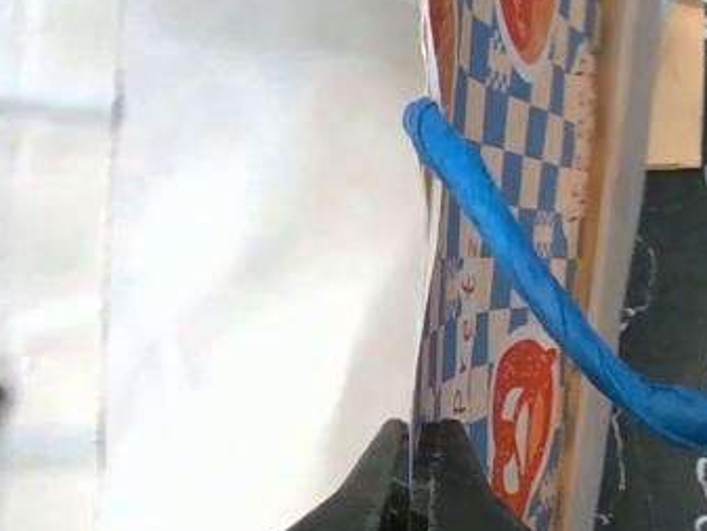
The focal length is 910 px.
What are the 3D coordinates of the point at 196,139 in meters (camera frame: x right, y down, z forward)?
(-0.036, -0.029, 0.224)

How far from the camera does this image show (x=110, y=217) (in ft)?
0.724

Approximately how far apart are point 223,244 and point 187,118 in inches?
1.20

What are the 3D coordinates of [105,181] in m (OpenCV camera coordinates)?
(-0.056, -0.019, 0.220)

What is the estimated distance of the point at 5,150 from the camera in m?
0.211

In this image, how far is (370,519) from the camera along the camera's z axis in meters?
0.096

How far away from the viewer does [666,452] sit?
372 mm

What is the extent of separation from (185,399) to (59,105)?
0.237ft

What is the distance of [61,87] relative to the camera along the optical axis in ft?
0.703

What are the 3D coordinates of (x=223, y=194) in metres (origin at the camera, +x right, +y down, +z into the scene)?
(-0.030, -0.017, 0.225)

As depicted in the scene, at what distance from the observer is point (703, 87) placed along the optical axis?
405 mm

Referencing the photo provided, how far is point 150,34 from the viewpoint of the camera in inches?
8.62

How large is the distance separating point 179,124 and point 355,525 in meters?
0.147

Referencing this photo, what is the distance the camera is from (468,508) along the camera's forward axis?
0.100 metres

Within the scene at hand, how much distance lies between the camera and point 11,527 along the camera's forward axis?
0.705 ft
